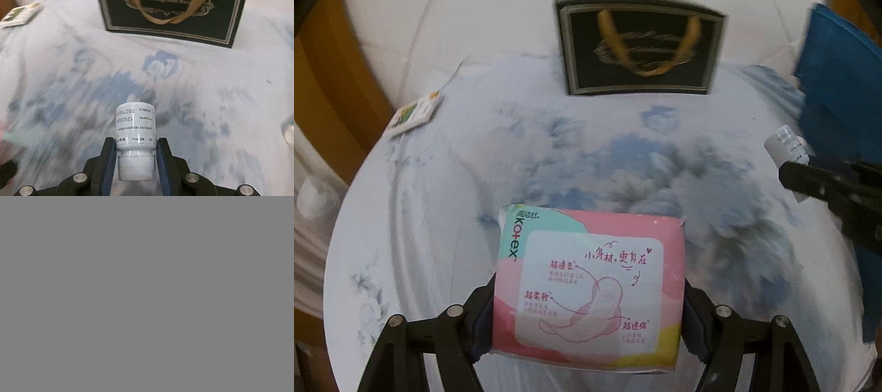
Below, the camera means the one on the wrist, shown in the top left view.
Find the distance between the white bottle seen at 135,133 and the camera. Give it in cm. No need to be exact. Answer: 11 centimetres
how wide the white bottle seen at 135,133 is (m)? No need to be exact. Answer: 0.03 metres
